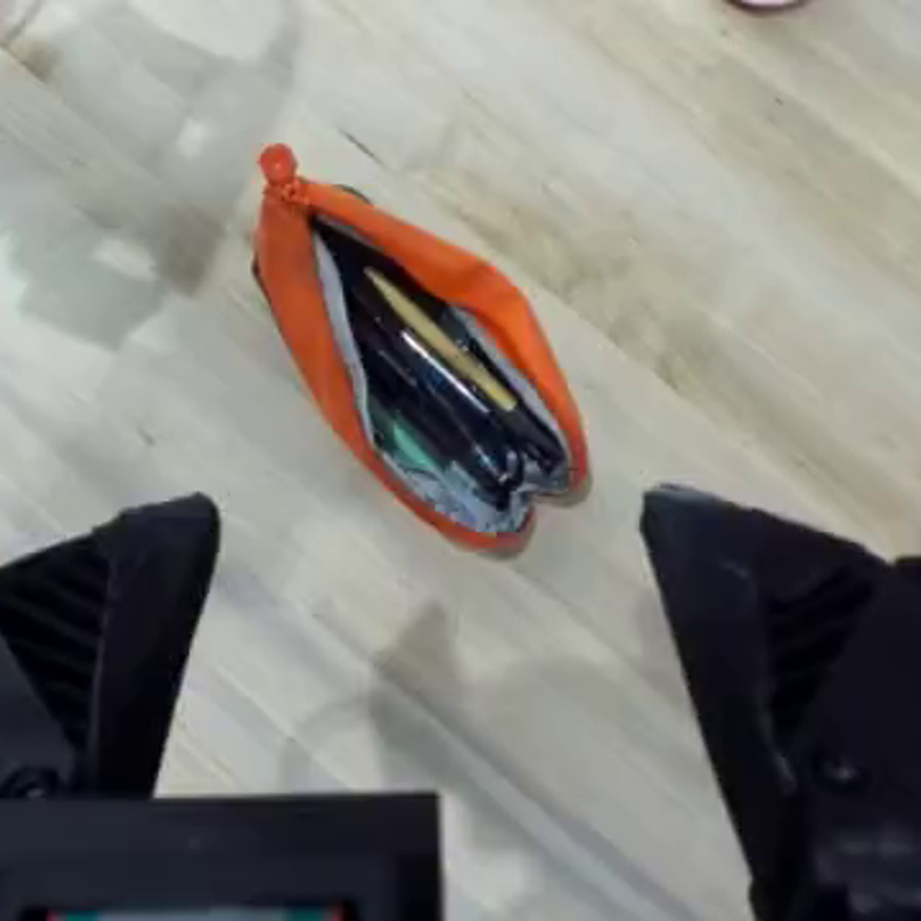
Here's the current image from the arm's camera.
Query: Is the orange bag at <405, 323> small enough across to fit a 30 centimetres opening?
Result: Yep
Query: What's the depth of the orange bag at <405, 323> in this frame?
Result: 49.0 centimetres
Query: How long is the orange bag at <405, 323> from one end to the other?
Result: 21.4 centimetres
